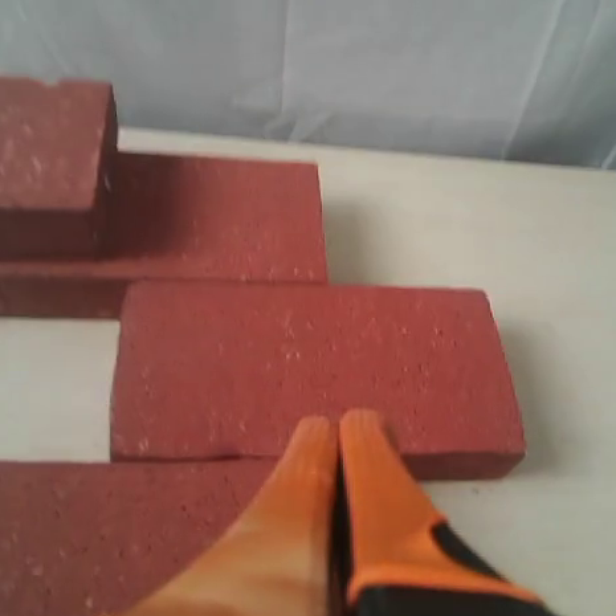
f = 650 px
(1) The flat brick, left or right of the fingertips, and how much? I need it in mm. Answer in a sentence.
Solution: It comes to 20 mm left.
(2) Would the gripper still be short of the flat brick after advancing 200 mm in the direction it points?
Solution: yes
